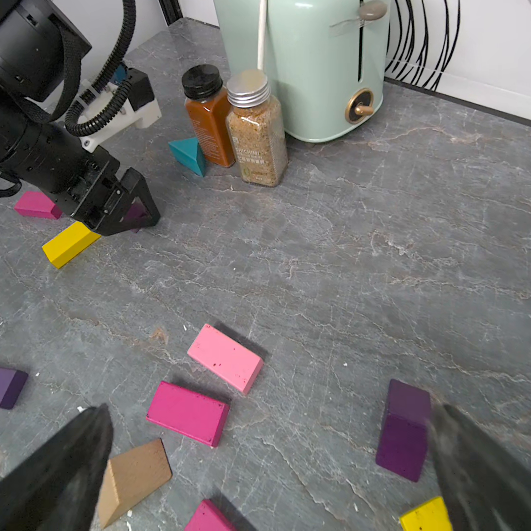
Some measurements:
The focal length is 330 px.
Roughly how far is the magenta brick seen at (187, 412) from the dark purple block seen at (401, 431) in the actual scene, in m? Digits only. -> 0.159
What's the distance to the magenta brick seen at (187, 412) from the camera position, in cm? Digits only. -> 26.2
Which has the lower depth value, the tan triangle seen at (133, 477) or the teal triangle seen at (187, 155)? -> tan triangle
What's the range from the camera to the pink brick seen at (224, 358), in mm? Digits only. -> 281
